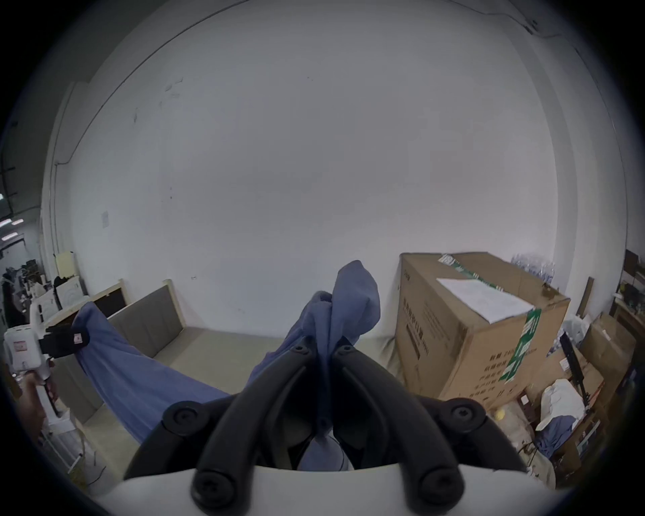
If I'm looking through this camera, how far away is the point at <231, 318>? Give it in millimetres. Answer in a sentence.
The point at <231, 318> sits 1132 mm from the camera.
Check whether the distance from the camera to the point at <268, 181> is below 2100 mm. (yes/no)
yes
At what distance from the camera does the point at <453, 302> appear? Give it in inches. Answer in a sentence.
The camera sees the point at <453, 302> at a depth of 17.1 in.
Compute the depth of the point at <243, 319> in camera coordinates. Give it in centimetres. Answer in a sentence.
The z-distance from the camera to the point at <243, 319> is 112.1 cm.
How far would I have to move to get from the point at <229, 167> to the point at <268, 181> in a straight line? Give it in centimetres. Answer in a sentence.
The vector from the point at <229, 167> to the point at <268, 181> has a length of 25.1 cm.
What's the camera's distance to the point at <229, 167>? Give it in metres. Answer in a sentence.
In camera coordinates, the point at <229, 167> has a depth of 0.875 m.
